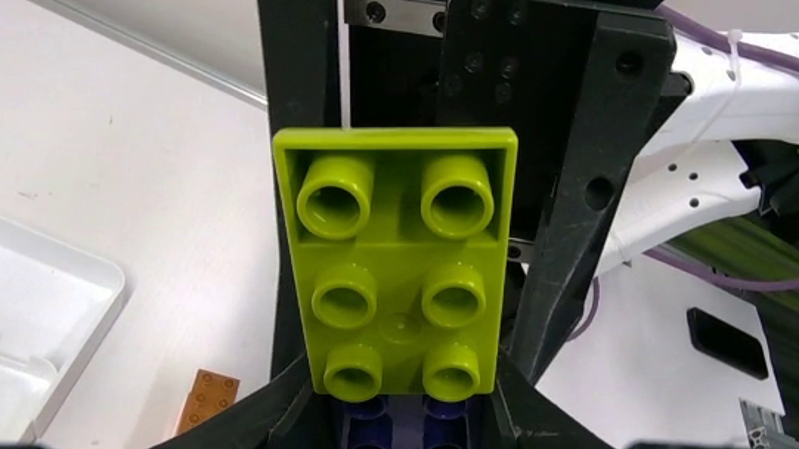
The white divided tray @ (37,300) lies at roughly 45.9 centimetres from the camera.
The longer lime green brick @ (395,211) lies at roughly 8.6 centimetres from the camera.
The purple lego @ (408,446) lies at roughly 11.9 centimetres from the camera.
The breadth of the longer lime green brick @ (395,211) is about 3.3 centimetres.
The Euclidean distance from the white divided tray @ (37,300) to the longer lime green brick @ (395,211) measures 48.3 centimetres.
